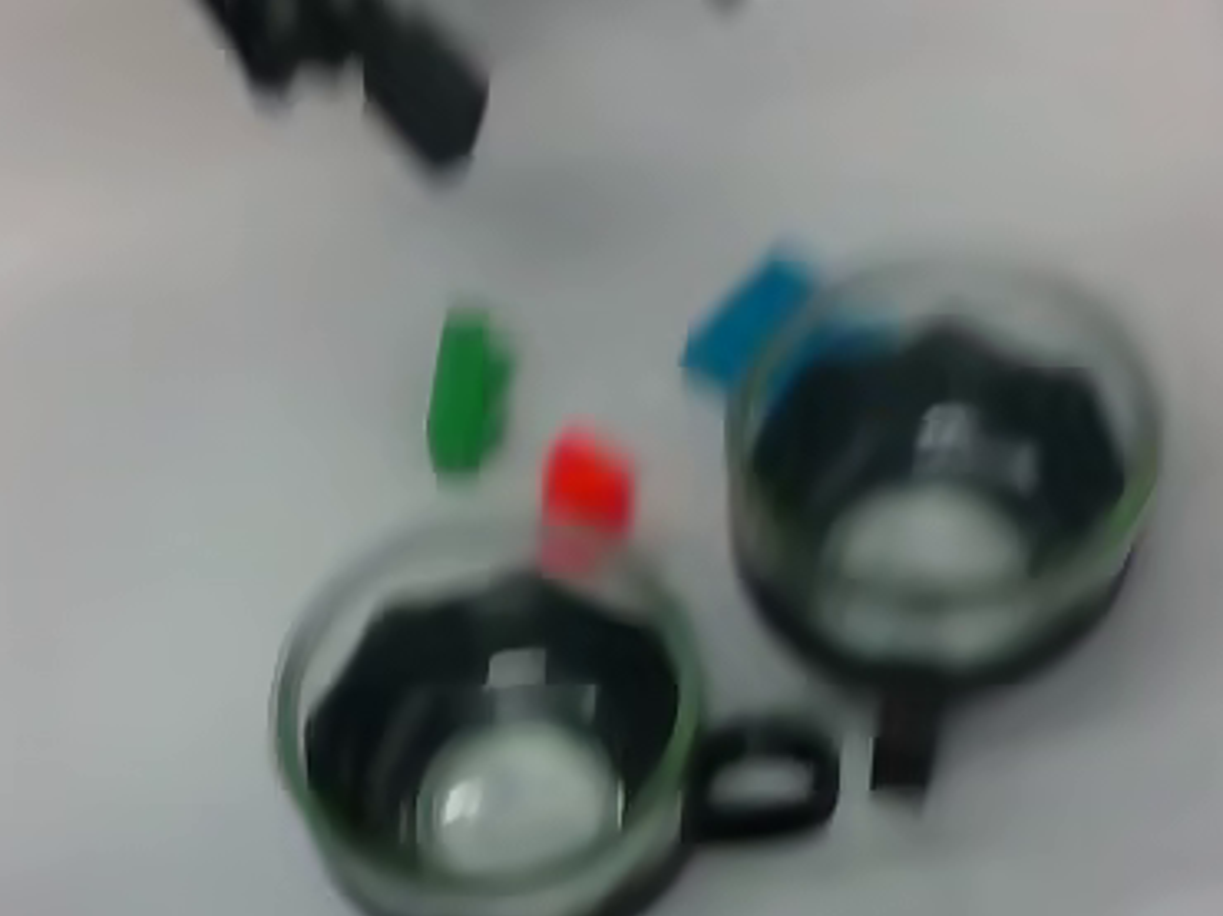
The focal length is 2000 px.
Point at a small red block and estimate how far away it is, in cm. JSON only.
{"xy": [590, 481], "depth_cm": 42.7}
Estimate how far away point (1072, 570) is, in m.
0.363
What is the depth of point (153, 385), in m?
0.460
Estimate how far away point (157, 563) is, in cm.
43.8
